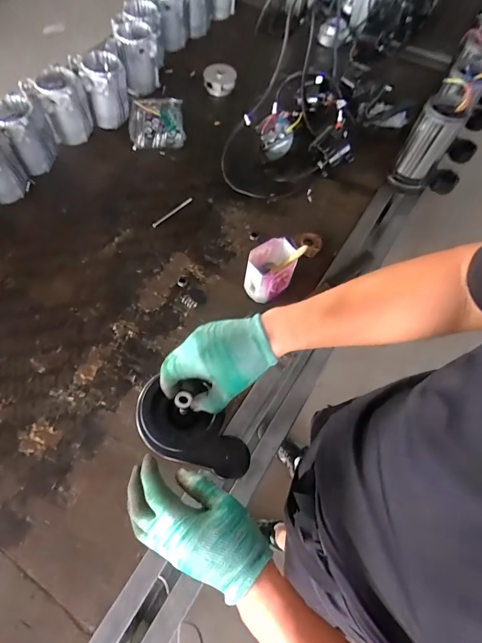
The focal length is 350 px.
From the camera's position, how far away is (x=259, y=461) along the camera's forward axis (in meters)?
0.61

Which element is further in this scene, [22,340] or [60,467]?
[22,340]

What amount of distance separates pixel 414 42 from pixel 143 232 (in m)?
1.11

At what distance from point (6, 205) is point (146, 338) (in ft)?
1.67

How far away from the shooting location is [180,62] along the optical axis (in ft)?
3.81

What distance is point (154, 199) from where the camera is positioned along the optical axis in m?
0.89

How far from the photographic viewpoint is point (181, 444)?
43.0cm

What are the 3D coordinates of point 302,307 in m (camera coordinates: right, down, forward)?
(0.068, -0.014, 0.417)

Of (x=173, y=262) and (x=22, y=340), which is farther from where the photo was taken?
(x=173, y=262)

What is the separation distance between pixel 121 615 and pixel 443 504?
0.49 meters

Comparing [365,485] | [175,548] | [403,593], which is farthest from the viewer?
[365,485]

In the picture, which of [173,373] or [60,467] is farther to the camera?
[60,467]

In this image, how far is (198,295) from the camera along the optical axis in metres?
0.75

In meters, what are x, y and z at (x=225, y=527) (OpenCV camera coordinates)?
(-0.017, 0.196, 0.317)

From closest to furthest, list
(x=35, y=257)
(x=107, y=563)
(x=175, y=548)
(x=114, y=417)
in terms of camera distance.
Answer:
(x=175, y=548) < (x=107, y=563) < (x=114, y=417) < (x=35, y=257)

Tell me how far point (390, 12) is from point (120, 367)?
153.2cm

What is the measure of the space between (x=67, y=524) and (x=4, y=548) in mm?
96

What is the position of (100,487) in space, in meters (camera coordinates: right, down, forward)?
(-0.241, 0.283, 0.552)

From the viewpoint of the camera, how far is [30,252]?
0.75 metres

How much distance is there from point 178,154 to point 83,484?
2.745ft

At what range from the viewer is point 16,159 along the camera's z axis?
799 mm

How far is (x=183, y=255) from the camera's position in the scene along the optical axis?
784 mm

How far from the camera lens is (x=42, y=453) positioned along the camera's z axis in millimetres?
560
